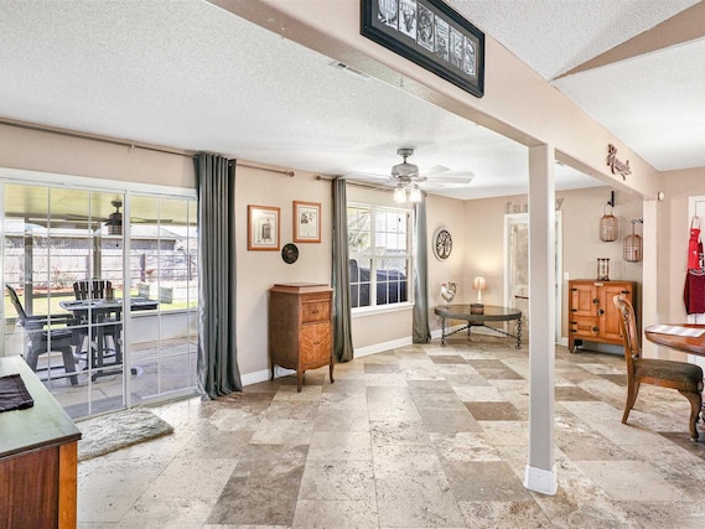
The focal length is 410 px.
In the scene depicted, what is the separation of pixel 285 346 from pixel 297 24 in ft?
11.9

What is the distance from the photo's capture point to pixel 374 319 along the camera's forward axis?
592cm

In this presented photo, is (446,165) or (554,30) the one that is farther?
(446,165)

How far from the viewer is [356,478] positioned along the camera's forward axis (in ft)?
8.45

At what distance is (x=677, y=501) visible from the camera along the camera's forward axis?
236 cm

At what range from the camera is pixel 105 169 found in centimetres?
346

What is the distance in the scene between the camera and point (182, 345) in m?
4.09

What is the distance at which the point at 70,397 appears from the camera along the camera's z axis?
3.41m

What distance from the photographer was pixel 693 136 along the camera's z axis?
3581 mm

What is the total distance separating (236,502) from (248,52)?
2.47 metres

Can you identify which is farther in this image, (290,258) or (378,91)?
(290,258)

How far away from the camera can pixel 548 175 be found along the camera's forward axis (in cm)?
249

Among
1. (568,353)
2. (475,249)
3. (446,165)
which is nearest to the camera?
(446,165)

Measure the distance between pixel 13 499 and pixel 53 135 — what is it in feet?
9.65

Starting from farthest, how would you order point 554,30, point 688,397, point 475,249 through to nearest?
point 475,249 → point 688,397 → point 554,30

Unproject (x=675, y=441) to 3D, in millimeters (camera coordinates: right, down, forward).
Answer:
(2447, 1341, 3103)

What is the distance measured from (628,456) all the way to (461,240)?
4993mm

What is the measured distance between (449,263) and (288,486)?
17.7 ft

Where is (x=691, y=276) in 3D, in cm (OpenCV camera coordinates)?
(404, 15, 488)

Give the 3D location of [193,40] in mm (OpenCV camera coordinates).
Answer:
(-764, -1079, 1940)

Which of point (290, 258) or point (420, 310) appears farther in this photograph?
point (420, 310)

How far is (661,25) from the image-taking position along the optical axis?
2134 mm

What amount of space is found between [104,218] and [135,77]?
1688 millimetres
